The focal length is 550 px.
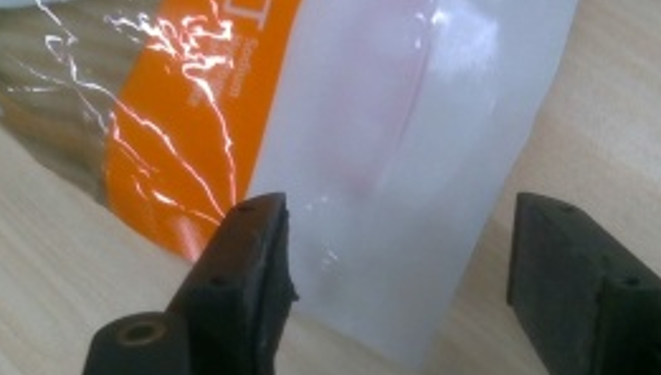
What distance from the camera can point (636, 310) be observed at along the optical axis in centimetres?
6.7

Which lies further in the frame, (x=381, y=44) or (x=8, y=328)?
(x=8, y=328)

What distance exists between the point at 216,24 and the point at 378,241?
64mm

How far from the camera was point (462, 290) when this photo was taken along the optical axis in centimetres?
12.5

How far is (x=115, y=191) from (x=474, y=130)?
0.290ft

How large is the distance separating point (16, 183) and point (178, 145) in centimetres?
7.0

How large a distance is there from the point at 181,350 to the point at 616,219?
0.10 m

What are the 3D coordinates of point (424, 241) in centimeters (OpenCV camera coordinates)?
(2.2, 1.3, 12.6)

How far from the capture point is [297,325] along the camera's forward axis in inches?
5.37

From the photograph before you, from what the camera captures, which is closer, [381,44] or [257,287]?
[257,287]

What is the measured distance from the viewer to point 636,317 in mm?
68

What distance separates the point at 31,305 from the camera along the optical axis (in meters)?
0.16

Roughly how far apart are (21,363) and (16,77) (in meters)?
0.08

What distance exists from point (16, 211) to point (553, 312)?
155 mm

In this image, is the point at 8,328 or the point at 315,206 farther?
the point at 8,328

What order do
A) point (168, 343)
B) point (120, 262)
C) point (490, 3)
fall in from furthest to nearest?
point (120, 262) > point (490, 3) > point (168, 343)

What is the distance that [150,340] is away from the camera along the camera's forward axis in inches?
2.60

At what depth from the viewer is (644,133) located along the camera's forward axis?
11.7cm

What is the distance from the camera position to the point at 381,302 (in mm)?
129

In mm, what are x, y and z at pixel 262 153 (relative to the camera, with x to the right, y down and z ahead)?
(-16, -8, 130)

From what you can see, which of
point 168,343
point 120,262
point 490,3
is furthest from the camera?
point 120,262

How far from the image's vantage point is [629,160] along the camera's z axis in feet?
0.39

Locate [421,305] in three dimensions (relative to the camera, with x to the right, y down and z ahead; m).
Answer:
(0.021, 0.027, 0.127)
